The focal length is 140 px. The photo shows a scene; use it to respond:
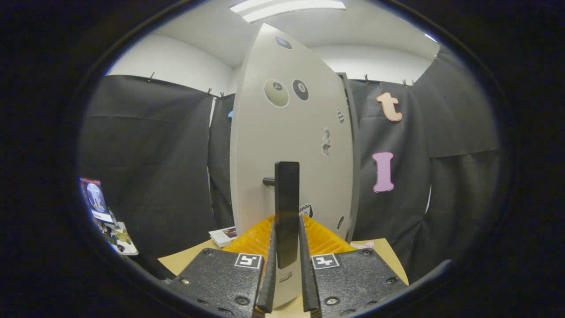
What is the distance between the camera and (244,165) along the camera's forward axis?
14.9 cm

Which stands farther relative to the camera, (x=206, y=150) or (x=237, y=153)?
(x=206, y=150)

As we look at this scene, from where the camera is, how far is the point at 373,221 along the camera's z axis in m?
0.759

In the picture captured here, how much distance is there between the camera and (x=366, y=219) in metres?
0.778

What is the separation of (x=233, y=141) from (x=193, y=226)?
116.3 cm

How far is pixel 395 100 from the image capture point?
0.722m

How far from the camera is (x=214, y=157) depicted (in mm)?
1074

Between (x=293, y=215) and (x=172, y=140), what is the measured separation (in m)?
1.091

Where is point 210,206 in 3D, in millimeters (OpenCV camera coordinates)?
(-646, 449, 1018)

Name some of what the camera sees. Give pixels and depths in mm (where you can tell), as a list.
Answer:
- stand (99, 203)
- small white box (225, 236): 668 mm
- white shoe cabinet door (291, 141)

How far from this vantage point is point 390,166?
75.2cm

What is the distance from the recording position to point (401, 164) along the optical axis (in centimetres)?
71.9

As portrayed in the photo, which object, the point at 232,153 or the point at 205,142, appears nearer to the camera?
the point at 232,153

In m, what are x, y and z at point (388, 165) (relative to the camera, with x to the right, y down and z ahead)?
(0.672, 0.039, 0.759)

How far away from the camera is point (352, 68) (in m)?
0.959

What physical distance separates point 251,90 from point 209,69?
1863mm

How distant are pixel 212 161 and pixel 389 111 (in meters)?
1.444
